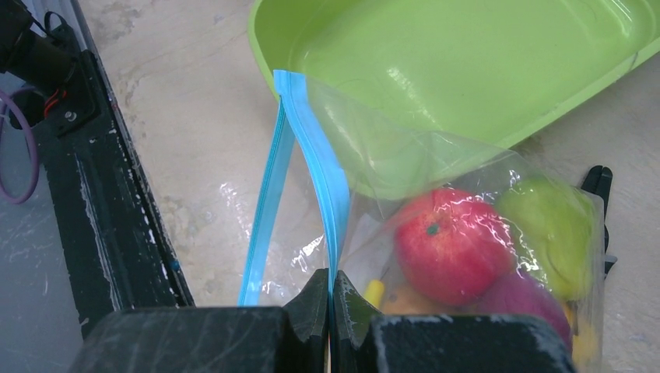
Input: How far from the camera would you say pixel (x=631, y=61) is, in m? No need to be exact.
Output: Around 0.24 meters
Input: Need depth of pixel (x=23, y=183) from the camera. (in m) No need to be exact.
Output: Around 0.45 meters
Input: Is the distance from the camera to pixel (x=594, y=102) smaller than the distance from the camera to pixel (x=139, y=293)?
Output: Yes
